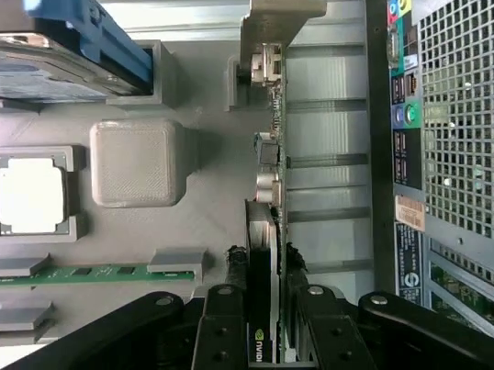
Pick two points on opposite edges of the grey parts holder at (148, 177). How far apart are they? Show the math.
True size: about 2.9 cm
Opposite edges: (142, 118), (145, 207)
Size in the image = sqrt((145 - 142)^2 + (207 - 118)^2) = 89 px
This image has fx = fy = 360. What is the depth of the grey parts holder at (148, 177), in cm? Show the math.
Distance from the camera = focal length * true size / size in the image = 360 * 2.9 / 89 = 11.7 cm
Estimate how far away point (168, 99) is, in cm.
23.7
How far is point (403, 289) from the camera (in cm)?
25.3
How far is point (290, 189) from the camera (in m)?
0.267
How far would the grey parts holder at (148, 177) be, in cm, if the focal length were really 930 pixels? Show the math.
Distance from the camera = focal length * true size / size in the image = 930 * 2.9 / 89 = 30.3 cm
